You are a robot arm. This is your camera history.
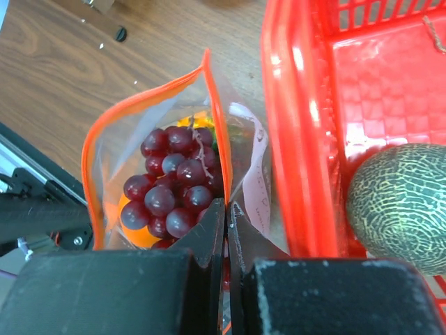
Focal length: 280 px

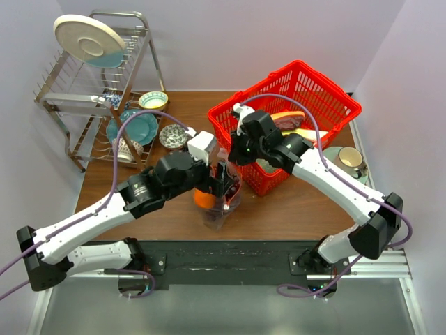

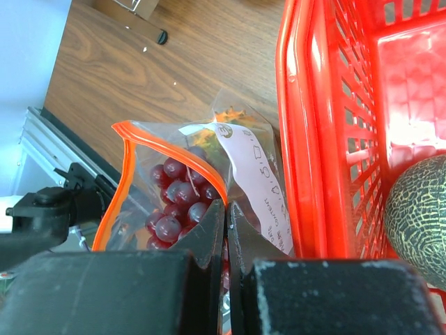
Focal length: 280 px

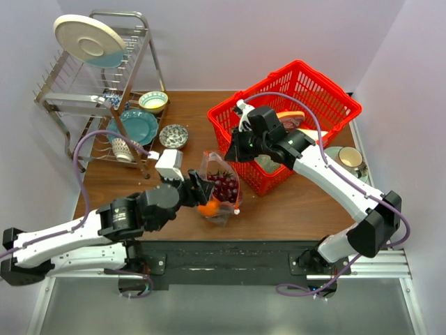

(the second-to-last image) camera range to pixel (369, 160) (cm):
21.4
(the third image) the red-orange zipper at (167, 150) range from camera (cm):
13.4
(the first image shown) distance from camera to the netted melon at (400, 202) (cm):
21.3
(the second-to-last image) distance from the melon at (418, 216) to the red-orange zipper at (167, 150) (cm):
19.4
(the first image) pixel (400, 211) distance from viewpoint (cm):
21.3
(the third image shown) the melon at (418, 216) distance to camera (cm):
20.6
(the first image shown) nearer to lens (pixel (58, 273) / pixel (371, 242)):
pixel (58, 273)
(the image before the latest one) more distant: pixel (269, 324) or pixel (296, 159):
pixel (296, 159)
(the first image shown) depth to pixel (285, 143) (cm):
11.8
